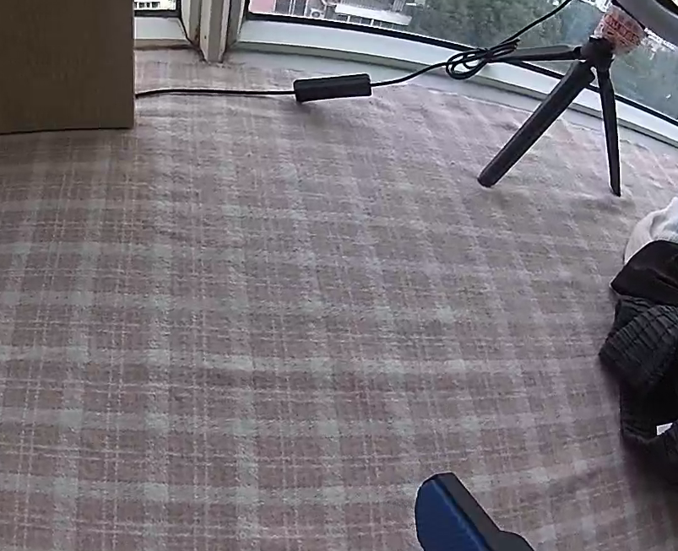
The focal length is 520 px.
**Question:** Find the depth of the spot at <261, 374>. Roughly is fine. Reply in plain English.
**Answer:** Its depth is about 29 centimeters.

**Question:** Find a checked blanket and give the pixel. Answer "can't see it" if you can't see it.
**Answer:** <214, 305>

